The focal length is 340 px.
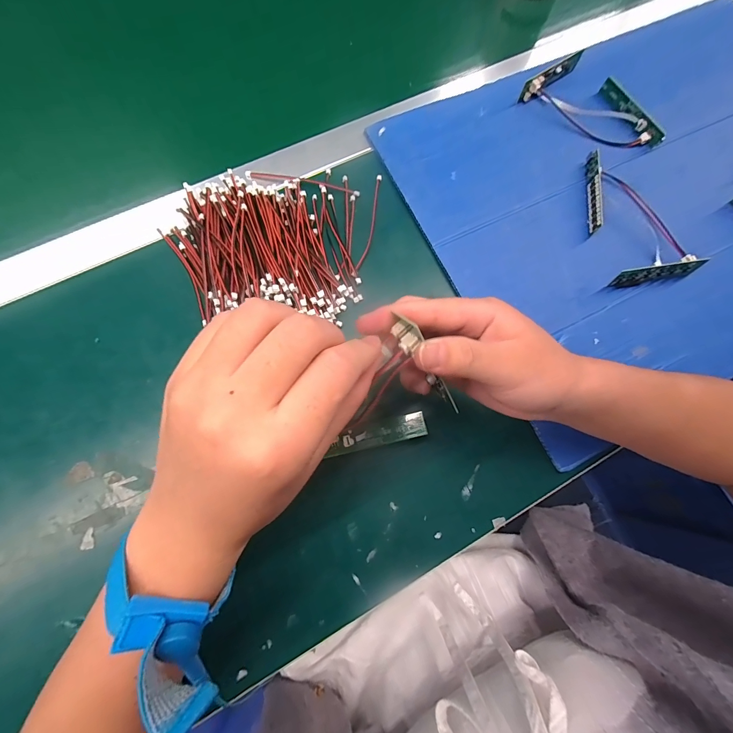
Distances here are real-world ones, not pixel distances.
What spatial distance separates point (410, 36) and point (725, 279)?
0.51m

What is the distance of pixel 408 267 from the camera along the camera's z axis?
1.015 ft

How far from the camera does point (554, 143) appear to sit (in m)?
0.33

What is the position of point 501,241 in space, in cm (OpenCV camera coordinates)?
(12.5, -11.5, 31.5)

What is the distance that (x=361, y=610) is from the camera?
0.809 ft

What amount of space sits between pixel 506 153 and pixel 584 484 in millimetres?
677

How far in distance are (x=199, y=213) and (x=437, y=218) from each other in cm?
20.9

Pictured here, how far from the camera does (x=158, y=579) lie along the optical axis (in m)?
0.14

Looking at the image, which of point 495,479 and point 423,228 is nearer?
point 495,479

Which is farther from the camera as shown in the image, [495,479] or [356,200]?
[356,200]

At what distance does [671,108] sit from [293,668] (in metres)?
0.73

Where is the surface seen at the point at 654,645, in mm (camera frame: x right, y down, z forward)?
(164, 159, 194)

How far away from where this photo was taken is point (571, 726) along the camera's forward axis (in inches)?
7.60

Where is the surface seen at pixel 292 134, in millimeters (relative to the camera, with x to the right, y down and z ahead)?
(-130, -409, 600)

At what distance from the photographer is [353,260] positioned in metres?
0.30

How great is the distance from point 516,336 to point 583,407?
0.06m

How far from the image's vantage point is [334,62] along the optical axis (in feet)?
1.78

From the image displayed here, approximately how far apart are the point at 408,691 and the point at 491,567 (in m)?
0.13

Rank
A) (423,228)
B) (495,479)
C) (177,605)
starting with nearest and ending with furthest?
(177,605)
(495,479)
(423,228)

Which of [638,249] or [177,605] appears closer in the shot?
[177,605]

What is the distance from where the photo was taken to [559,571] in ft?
1.05

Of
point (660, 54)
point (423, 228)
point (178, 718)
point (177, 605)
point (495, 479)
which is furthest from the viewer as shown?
point (660, 54)

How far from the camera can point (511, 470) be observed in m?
0.27
